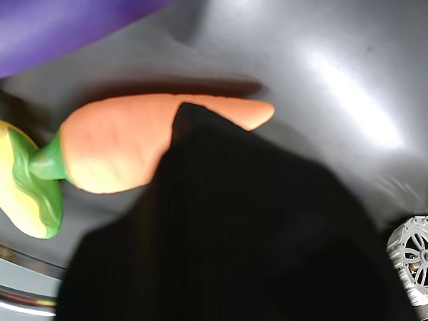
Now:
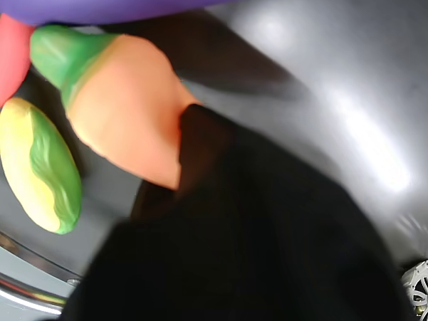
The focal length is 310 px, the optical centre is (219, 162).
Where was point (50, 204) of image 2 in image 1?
[36, 214]
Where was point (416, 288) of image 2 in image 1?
[407, 245]
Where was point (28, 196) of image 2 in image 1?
[15, 210]
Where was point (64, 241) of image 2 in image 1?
[57, 242]
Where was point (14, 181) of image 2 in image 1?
[0, 198]
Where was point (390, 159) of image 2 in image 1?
[358, 125]
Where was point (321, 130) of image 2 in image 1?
[282, 106]
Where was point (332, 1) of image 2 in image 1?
out of view
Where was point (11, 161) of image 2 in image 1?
out of view
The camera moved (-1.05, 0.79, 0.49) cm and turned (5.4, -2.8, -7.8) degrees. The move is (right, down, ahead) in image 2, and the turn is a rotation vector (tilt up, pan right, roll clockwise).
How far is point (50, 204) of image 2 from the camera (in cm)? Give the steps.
Same point in image 1: (36, 214)
Lens distortion: too large to triangulate
Depth by eye ≈ 17.3 cm
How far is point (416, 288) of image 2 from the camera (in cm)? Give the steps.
Same point in image 1: (407, 245)
Lens distortion: too large to triangulate
Depth by eye ≈ 27.5 cm
